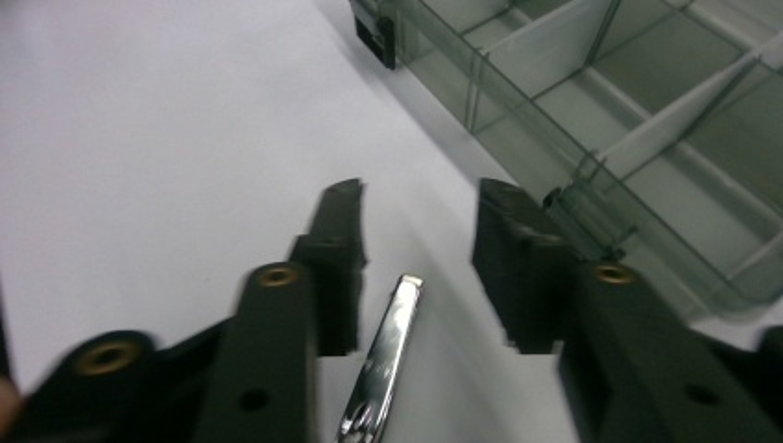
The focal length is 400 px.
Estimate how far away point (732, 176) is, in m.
0.144
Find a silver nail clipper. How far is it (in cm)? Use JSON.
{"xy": [362, 421], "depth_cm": 11.5}
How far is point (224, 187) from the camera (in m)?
0.161
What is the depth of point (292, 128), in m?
0.171
